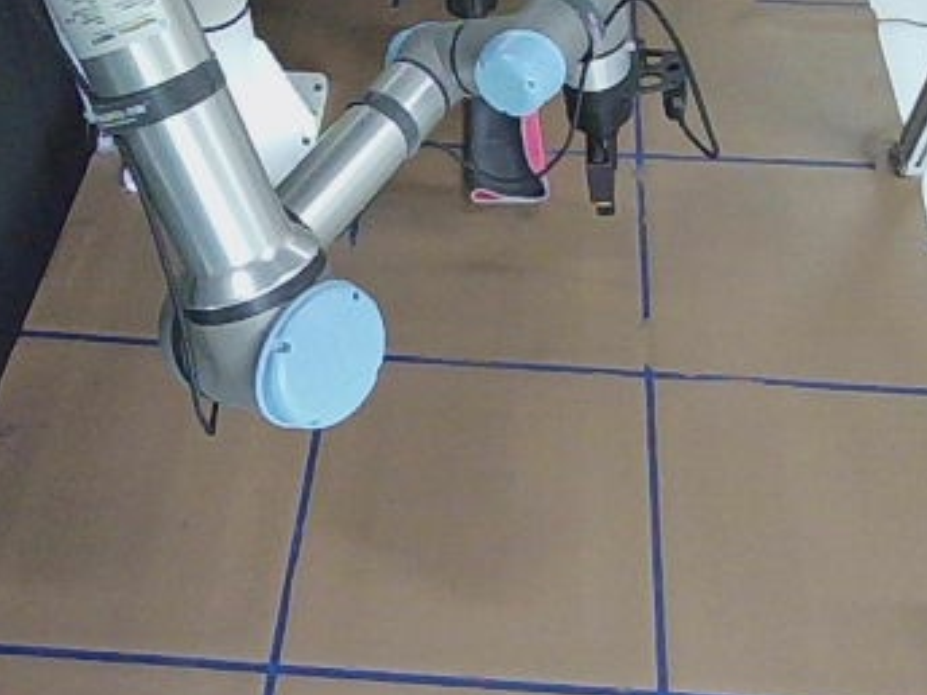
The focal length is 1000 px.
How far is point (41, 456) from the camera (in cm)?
116.8
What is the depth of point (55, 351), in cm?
125.7
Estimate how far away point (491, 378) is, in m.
1.234
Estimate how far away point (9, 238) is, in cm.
142.3
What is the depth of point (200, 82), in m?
0.662
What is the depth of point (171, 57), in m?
0.648
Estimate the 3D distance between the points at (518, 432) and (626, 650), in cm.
29.0
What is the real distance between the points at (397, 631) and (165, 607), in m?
0.249
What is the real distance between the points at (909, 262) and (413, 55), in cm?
75.8
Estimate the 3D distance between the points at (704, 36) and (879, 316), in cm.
61.1
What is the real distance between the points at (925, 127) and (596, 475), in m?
0.696
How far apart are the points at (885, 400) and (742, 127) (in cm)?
50.7
